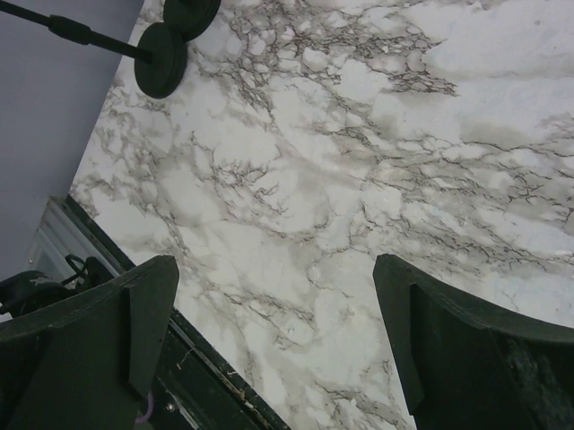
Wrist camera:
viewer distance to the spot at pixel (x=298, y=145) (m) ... 0.41
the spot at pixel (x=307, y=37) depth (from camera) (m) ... 0.42
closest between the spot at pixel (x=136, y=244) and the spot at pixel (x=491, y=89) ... spot at pixel (x=491, y=89)
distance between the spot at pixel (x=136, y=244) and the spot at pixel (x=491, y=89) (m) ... 0.50
